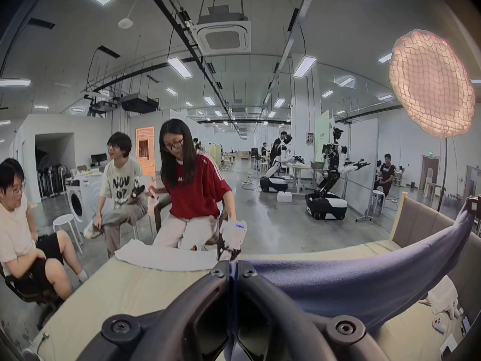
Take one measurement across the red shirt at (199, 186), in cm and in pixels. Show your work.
Actual span ≈ 46.7 cm
Endpoints: (184, 218), (212, 159)
Apparent span = √((212 - 184)² + (218 - 159)²) = 65 px
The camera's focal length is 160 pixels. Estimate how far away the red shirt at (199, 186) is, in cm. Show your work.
Distance = focal length × actual span / apparent span = 160 × 46.7 / 65 = 115.0 cm
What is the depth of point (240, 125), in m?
6.873
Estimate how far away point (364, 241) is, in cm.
156.4
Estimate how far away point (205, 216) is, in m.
1.125
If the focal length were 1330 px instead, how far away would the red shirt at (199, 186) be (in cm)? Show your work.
Distance = focal length × actual span / apparent span = 1330 × 46.7 / 65 = 955.6 cm
